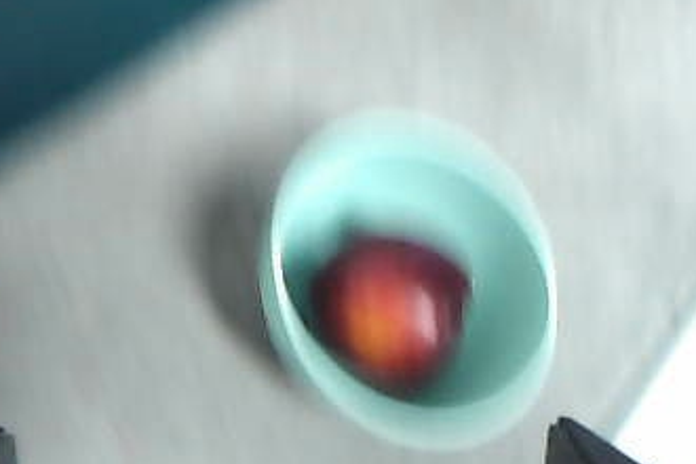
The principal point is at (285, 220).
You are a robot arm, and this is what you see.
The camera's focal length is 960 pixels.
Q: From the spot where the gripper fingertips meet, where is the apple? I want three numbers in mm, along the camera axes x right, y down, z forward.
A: [37, -1, 223]
